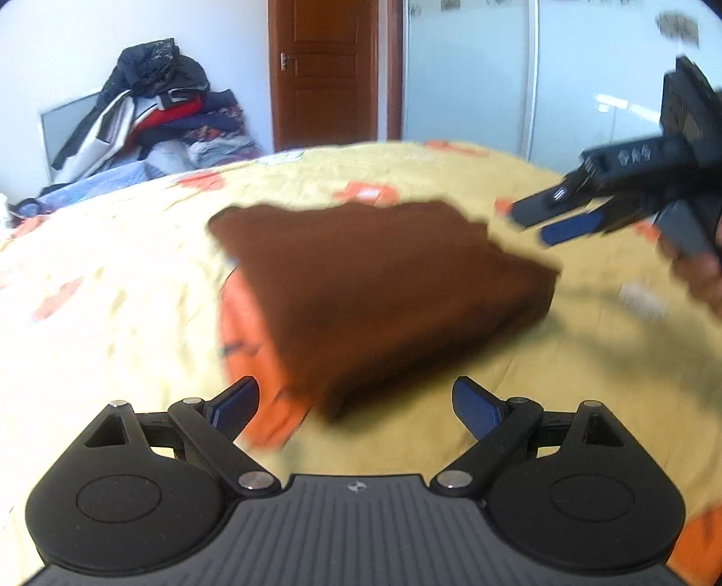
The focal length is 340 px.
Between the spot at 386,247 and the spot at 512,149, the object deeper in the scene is the spot at 512,149.
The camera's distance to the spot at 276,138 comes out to 2331mm.
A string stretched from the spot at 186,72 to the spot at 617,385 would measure 2243mm.
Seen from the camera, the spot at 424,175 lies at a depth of 577mm.
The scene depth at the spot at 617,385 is 191mm.
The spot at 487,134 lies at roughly 1071mm from the camera.
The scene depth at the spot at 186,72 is 1464mm.
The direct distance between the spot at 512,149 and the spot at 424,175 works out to 656mm.
